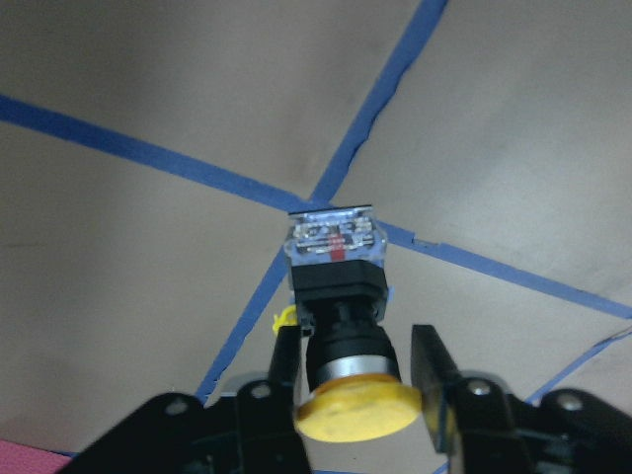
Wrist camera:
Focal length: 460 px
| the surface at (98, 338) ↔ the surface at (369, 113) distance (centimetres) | 18 |
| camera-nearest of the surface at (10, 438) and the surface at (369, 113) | surface at (369, 113) |
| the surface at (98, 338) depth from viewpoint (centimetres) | 24 |
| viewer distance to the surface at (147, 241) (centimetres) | 21 |
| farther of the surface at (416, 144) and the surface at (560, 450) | surface at (416, 144) |
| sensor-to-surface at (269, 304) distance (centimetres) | 25 |
